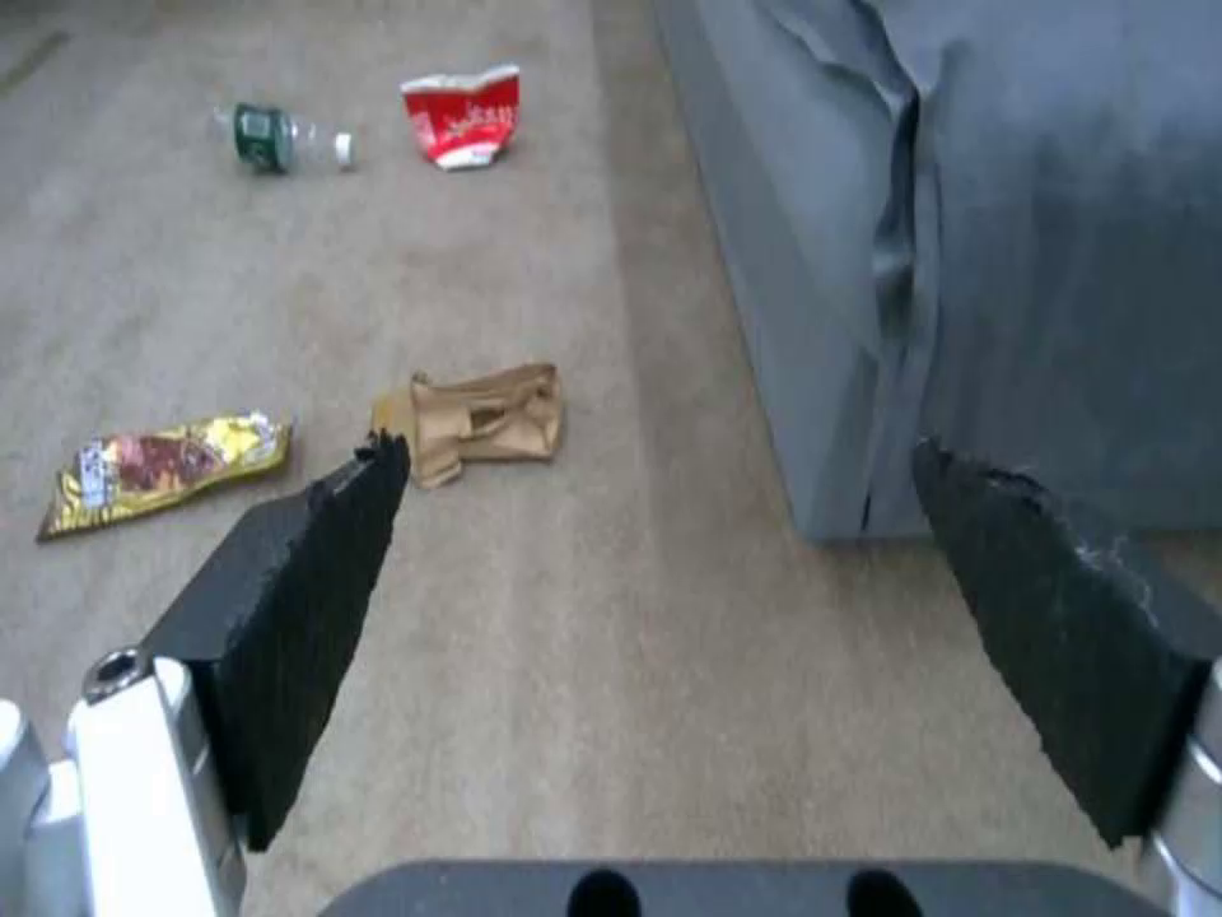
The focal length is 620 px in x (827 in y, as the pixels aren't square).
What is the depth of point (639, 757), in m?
0.435
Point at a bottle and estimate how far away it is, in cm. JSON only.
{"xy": [274, 142], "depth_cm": 83.6}
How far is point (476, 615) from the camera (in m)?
0.493
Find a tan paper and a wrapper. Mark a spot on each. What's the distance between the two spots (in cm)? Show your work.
Tan paper: at (507, 415), depth ≈ 57.8 cm
Wrapper: at (129, 475), depth ≈ 55.2 cm
Difference across the image ≈ 33.8 cm
Depth difference = 57.8 - 55.2 = 2.6 cm
Distance = √(difference across the image² + depth difference²) = √(33.8² + 2.6²) = 33.9 cm
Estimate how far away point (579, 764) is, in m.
0.430
